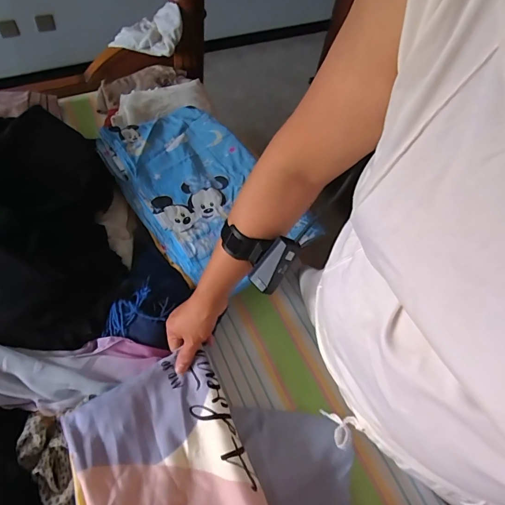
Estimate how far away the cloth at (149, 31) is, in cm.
112.0
